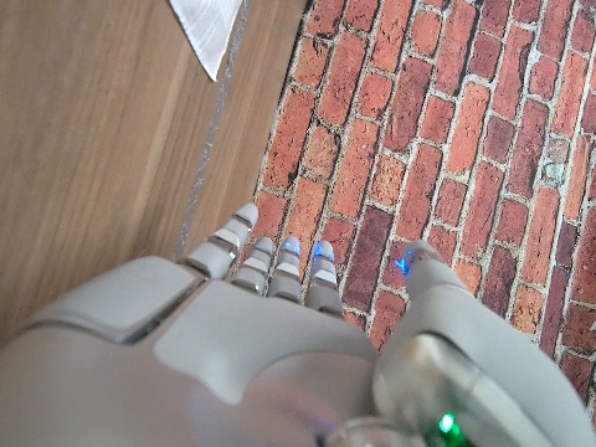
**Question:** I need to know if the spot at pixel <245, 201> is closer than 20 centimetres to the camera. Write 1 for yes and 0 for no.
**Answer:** 0

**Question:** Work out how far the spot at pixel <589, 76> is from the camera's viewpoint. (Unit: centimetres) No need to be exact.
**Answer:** About 58 centimetres.

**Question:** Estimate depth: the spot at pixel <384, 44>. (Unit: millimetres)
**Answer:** About 564 millimetres.

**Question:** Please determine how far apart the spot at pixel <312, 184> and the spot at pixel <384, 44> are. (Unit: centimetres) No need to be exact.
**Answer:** About 31 centimetres.

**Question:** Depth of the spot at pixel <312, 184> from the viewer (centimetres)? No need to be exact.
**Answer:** About 54 centimetres.

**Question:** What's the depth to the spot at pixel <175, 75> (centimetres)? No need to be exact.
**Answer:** About 19 centimetres.

